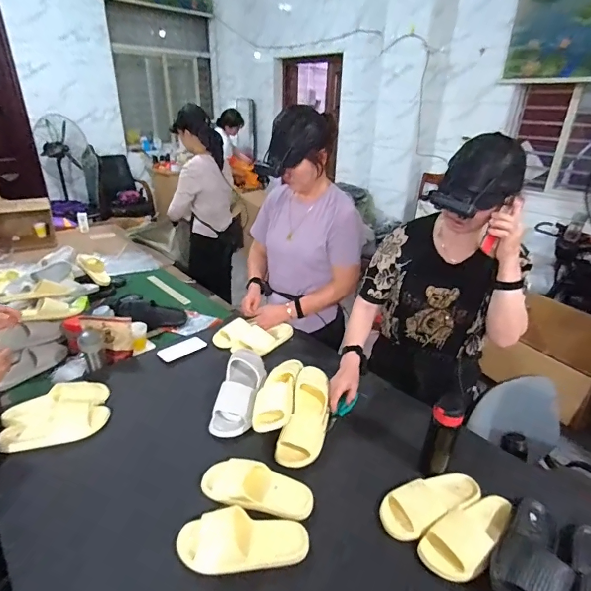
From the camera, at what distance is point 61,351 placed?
1520mm

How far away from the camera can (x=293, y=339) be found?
4.778ft

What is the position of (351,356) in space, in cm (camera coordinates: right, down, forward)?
(15.9, 17.5, 112.0)

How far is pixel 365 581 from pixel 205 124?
85.05 inches

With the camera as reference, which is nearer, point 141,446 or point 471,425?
point 141,446

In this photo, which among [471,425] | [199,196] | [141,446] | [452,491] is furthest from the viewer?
[199,196]

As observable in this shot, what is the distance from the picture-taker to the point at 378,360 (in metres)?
1.283

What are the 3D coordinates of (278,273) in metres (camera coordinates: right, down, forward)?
(-0.065, -0.082, 1.495)

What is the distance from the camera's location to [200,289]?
203.3 cm

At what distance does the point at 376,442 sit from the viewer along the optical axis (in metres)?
0.993

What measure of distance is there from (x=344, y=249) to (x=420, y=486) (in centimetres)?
76.8

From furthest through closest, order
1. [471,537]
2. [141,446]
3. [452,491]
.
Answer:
[141,446]
[452,491]
[471,537]

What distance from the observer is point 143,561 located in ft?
2.574

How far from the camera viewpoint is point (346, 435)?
1.015 meters

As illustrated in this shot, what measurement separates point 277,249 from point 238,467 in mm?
819

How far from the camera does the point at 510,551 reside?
0.713 metres

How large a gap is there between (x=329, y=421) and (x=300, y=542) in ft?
1.089

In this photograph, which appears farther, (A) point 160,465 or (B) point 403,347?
(B) point 403,347

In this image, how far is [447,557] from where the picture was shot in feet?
2.439

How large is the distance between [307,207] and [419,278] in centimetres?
48.8

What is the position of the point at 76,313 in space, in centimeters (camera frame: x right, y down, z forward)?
(-86.9, 7.2, 155.6)

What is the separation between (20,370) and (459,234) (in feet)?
4.876

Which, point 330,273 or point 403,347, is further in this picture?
point 330,273
